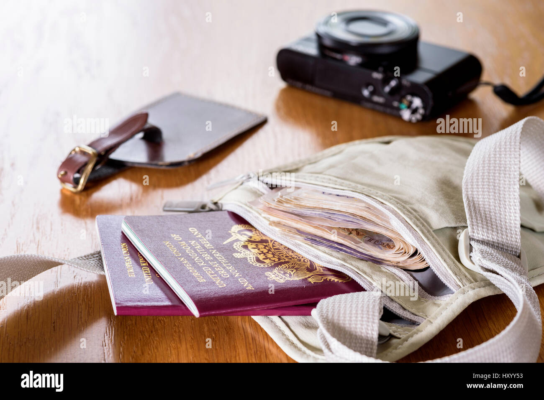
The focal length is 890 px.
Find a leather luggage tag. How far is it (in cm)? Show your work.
Pixel: (157, 138)
Edge pixels: (57, 171), (264, 115)
Apparent span = sqrt((264 - 57)^2 + (171 - 115)^2) = 214 px
Real span: about 10.8 cm
Depth = focal length * real span / apparent span = 890 * 10.8 / 214 = 44.9 cm
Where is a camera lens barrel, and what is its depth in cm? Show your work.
Pixel: (369, 37)
Edge pixels: (315, 32), (416, 41)
Apparent span = sqrt((416 - 315)^2 + (41 - 32)^2) = 101 px
Real span: about 5.6 cm
Depth = focal length * real span / apparent span = 890 * 5.6 / 101 = 49.3 cm
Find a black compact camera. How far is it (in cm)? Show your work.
Pixel: (380, 64)
Edge pixels: (280, 50), (478, 82)
Apparent span = sqrt((478 - 280)^2 + (82 - 50)^2) = 201 px
Real span: about 11.0 cm
Depth = focal length * real span / apparent span = 890 * 11.0 / 201 = 48.7 cm
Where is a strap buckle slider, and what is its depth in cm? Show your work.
Pixel: (467, 253)
Edge pixels: (457, 248), (527, 263)
Apparent span = sqrt((527 - 457)^2 + (263 - 248)^2) = 72 px
Real span: about 2.7 cm
Depth = focal length * real span / apparent span = 890 * 2.7 / 72 = 33.4 cm
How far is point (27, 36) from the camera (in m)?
0.573
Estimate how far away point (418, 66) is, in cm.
48.2
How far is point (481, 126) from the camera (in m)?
0.489
